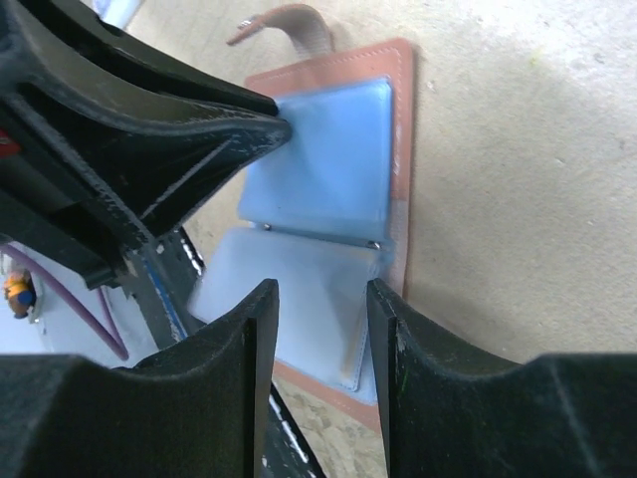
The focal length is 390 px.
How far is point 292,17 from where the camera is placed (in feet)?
0.545

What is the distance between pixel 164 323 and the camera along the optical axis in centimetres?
32.0

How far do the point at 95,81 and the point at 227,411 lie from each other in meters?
0.087

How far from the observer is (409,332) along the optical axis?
91mm

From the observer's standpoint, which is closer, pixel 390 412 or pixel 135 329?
pixel 390 412

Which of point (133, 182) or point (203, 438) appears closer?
point (203, 438)

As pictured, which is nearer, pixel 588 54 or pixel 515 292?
pixel 588 54

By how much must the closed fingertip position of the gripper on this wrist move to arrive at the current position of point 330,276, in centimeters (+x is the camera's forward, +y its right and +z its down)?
(2.0, 0.4, -0.2)

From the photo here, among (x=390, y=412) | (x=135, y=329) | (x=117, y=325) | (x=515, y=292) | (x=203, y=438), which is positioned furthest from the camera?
(x=117, y=325)

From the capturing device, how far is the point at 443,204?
0.144 metres

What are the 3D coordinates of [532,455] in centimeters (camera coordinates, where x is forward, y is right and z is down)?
(3.7, 2.0, 2.0)

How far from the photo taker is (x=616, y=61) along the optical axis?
0.339 ft

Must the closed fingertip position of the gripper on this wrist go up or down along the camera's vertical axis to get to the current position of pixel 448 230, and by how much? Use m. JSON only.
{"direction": "up", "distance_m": 0.021}

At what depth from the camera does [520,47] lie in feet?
0.389

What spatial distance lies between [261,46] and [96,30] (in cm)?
9.6

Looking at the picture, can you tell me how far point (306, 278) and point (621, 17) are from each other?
0.138 metres

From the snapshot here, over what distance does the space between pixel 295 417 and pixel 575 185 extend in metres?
0.189

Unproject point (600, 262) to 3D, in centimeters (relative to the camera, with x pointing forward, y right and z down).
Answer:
(11.3, 8.0, 0.5)

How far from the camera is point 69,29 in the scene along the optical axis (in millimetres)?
109

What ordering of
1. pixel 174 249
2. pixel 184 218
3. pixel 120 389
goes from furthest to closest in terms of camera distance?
1. pixel 174 249
2. pixel 184 218
3. pixel 120 389

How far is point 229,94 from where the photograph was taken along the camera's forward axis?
0.526ft

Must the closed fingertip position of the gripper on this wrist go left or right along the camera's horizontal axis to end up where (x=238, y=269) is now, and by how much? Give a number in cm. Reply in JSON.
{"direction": "left", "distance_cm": 4.6}

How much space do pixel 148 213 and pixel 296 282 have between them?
7.0cm

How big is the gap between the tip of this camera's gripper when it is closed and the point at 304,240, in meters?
0.039

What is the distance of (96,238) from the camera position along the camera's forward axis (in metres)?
0.143

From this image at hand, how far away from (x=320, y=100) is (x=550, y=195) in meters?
0.098

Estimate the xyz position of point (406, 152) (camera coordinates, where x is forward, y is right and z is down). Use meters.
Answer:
(0.149, 0.031, -0.035)
